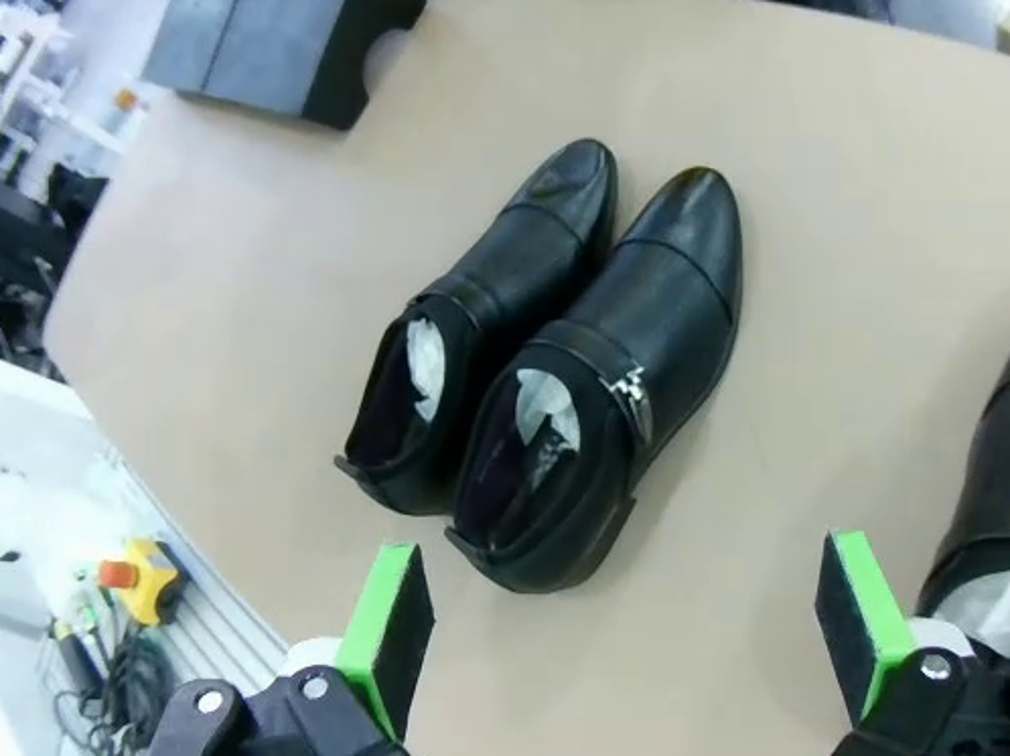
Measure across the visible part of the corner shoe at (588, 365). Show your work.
Real span ≈ 9.4 cm
Edges: (537, 333), (681, 425)
Span in the image = √((681 − 537)² + (425 − 333)²) = 171 px
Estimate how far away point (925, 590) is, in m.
0.294
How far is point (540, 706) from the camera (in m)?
0.411
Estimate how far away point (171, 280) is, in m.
0.695
